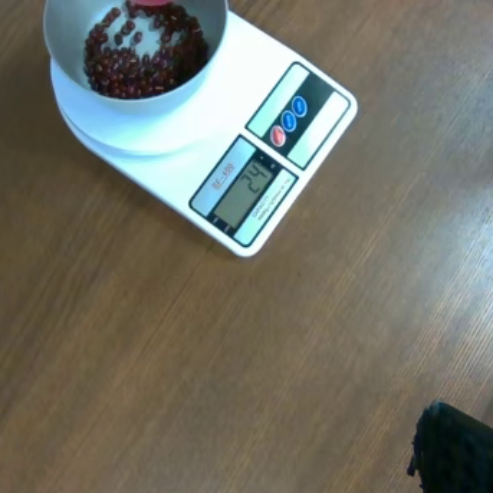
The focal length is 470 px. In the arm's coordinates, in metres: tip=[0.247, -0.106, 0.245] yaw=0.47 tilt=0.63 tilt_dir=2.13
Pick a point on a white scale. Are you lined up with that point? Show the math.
White scale: at (226, 155)
Spot straight below the gripper: (227, 363)
Error right in the picture ~ 0.000 m
Error up in the picture ~ 0.153 m
Picture right, in the arm's axes = (cos(yaw), sin(yaw)) = (cos(0.47), sin(0.47)) = (0.892, 0.453)
Picture up, in the arm's axes = (-sin(yaw), cos(yaw)) = (-0.453, 0.892)
Move = error right * picture right + error up * picture up = 0.000 * (0.892, 0.453) + 0.153 * (-0.453, 0.892) = (-0.069, 0.136) m
Goal = tip + move = (0.247, -0.106) + (-0.069, 0.136) = (0.178, 0.030) m
Length of the move = sqrt((-0.069)**2 + 0.136**2) = 0.153 m
Lined up (within 0.02 m)? 0.153 >= 0.02, so no
